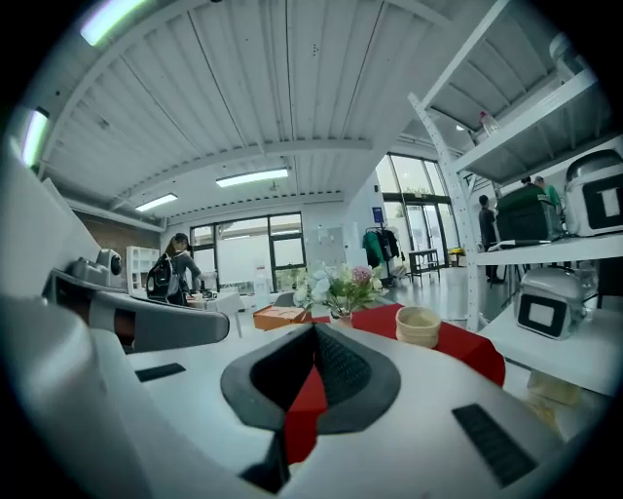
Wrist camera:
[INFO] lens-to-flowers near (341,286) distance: 0.46 m.
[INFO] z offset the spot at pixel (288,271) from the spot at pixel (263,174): 1.59 m.
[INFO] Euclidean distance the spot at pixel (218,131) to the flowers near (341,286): 2.29 m.
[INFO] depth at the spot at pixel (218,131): 1.38 m.
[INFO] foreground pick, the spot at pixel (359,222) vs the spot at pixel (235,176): The spot at pixel (235,176).
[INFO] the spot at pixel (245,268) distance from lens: 3.51 m.
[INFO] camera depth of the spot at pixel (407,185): 3.87 m.
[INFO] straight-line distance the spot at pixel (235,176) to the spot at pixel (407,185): 4.59 m.
